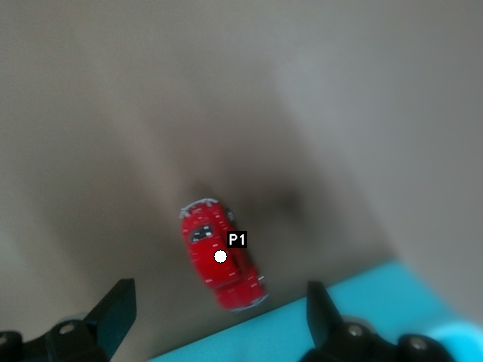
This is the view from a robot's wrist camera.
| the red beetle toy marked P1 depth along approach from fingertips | 8.0 centimetres |
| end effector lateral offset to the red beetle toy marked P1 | 0.7 centimetres to the left |
